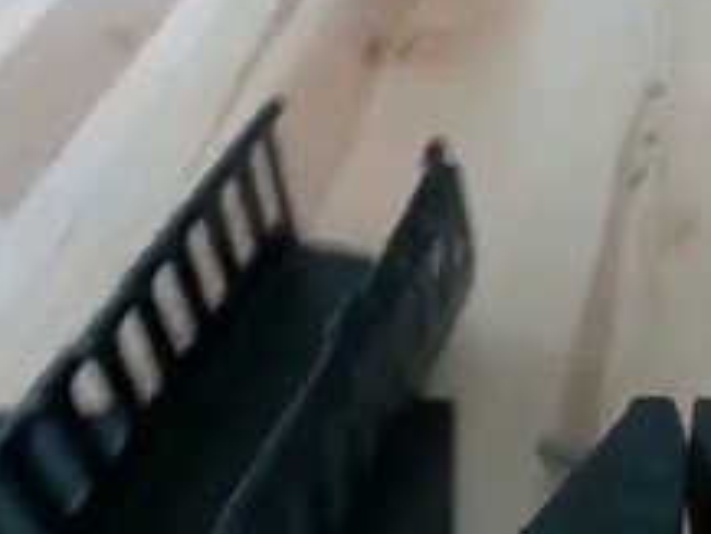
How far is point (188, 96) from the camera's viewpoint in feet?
1.234

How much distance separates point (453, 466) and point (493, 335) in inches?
1.72

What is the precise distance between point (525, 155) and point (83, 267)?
13.4 cm

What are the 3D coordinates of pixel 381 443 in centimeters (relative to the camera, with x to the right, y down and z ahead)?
(0.7, 4.1, 25.1)

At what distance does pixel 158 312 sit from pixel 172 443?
31 millimetres

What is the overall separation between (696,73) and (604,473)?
0.308 metres

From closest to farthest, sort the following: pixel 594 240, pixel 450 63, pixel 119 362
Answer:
pixel 119 362 → pixel 594 240 → pixel 450 63

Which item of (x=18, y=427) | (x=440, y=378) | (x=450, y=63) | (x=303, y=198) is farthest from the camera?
(x=450, y=63)

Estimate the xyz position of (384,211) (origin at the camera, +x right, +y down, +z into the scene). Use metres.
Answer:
(0.010, -0.017, 0.323)

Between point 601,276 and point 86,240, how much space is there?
0.148 meters

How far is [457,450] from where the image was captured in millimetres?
254

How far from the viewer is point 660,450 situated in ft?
0.286

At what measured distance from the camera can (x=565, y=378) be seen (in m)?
0.267

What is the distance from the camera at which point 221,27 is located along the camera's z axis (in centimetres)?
40.8

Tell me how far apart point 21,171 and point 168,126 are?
4.6 centimetres

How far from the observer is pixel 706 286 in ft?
0.933

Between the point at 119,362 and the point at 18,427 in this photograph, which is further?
the point at 119,362

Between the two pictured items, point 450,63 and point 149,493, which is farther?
point 450,63

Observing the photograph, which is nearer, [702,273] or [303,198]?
[702,273]

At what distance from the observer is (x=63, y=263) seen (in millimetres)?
319

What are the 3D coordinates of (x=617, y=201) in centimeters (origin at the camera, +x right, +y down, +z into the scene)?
(7.9, -2.0, 31.4)

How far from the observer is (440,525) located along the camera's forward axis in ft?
0.781

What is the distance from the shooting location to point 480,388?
10.57 inches
